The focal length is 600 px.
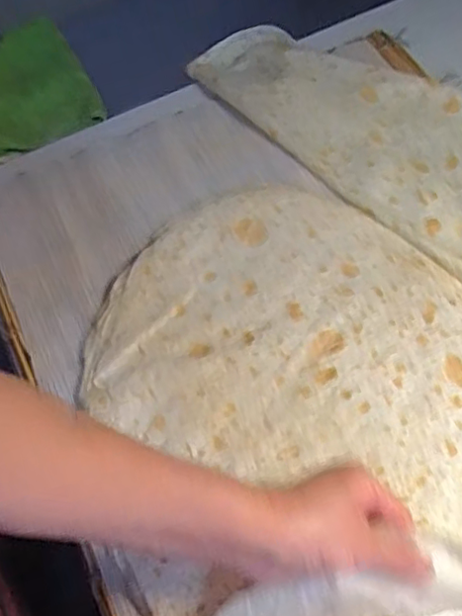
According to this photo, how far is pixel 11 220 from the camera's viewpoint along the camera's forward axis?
642 mm

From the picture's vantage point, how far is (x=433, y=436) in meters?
0.48

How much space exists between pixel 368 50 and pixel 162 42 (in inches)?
39.43

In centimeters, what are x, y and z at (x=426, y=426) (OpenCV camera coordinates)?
(16.0, 9.7, 48.5)

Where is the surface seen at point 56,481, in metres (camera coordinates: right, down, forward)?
(-0.092, 0.092, 0.326)

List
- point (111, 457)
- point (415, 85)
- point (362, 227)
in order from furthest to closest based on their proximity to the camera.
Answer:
point (415, 85), point (362, 227), point (111, 457)

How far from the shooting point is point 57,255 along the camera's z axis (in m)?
0.62

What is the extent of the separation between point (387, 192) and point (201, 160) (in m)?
0.20

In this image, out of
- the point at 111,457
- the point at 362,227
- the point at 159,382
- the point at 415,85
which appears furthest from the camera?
the point at 415,85

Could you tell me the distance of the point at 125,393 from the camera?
0.53 metres

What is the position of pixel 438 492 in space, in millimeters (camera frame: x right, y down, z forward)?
(161, 143, 462)

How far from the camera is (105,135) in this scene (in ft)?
2.29

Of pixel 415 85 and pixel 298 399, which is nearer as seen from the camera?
pixel 298 399

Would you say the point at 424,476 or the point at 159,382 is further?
the point at 159,382

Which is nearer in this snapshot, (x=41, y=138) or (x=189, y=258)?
(x=189, y=258)

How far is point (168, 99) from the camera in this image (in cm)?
72.5

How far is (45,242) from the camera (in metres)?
0.62

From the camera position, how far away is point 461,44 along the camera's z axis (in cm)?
74.5

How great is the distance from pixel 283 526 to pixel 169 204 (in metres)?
0.37

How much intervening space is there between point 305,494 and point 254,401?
0.13 m

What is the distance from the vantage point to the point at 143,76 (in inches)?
65.84

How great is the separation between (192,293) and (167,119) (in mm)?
249

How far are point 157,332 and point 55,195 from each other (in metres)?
0.22
